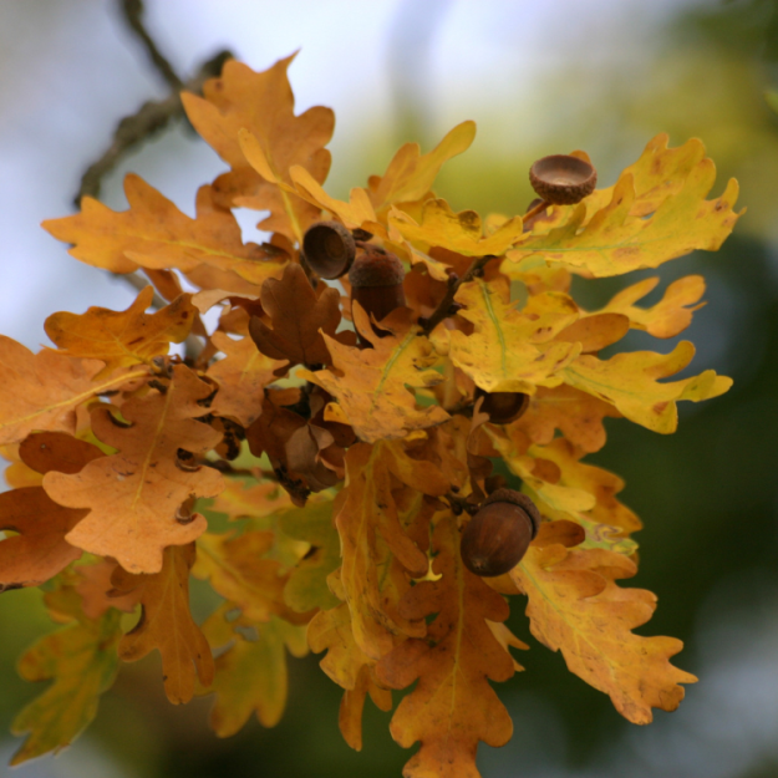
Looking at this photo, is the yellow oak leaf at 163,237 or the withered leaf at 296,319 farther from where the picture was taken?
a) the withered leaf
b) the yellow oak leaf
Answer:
b) the yellow oak leaf
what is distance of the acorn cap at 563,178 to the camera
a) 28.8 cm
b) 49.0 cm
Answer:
a) 28.8 cm
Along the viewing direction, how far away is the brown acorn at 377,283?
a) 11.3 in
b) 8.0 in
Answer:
a) 11.3 in
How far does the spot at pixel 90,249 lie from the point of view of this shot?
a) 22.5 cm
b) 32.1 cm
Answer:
b) 32.1 cm
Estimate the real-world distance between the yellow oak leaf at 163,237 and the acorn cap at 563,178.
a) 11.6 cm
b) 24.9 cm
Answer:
a) 11.6 cm
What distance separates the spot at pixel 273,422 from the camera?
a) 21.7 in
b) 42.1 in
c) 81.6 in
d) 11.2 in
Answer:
d) 11.2 in
